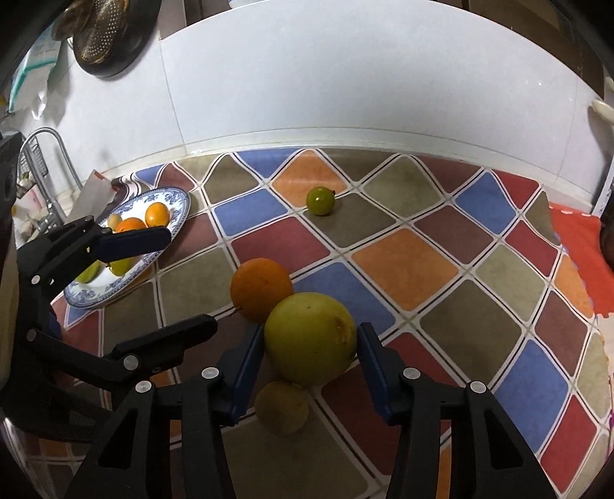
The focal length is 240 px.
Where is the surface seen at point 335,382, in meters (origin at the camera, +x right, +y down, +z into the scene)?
(0.014, 0.067, 0.122)

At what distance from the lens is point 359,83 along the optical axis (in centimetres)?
20.5

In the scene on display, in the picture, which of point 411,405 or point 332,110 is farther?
point 332,110

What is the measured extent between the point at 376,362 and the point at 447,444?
7.9cm

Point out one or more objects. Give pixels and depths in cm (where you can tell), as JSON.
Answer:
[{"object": "orange", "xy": [261, 288], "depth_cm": 13.2}, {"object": "hanging strainer", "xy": [103, 34]}, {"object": "small yellow fruit", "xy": [282, 407], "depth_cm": 9.6}, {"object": "small green fruit", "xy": [320, 200], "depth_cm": 21.5}, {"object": "big yellow-green fruit", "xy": [310, 338], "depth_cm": 9.9}, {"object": "blue-patterned plate", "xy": [175, 227]}]

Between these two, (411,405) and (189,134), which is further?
(189,134)

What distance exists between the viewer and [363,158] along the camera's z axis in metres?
0.24

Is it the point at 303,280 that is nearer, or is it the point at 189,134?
the point at 303,280

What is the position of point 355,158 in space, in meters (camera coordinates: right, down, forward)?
(0.050, -0.118, 0.243)

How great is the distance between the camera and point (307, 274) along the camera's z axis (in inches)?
7.03

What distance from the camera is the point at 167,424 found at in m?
0.06

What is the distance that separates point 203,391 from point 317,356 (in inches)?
2.02

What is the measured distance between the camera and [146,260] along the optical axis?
0.19m

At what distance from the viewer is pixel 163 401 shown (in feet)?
0.20

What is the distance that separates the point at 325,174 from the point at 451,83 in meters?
0.19

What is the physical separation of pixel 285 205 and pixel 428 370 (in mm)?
204

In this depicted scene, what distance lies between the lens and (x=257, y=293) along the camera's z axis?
0.13 m

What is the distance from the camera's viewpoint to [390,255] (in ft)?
0.61
